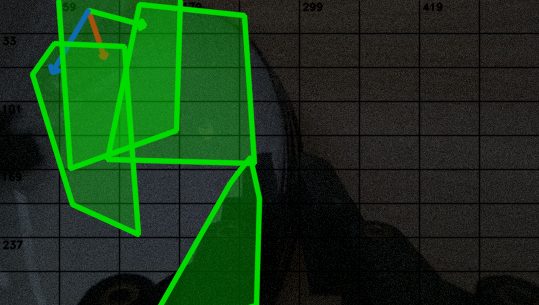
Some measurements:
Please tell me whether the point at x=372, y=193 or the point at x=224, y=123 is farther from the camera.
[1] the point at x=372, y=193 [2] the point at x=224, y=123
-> [2] the point at x=224, y=123
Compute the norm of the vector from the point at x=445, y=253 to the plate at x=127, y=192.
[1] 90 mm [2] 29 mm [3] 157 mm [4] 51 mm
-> [3] 157 mm
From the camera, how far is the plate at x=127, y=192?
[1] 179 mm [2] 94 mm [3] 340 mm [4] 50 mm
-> [1] 179 mm
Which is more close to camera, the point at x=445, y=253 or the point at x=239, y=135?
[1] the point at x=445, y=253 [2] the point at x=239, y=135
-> [1] the point at x=445, y=253
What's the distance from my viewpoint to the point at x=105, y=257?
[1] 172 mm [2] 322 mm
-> [1] 172 mm
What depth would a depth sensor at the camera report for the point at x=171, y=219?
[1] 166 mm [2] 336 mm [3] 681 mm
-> [1] 166 mm
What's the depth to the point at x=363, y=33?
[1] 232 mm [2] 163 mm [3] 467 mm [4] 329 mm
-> [2] 163 mm
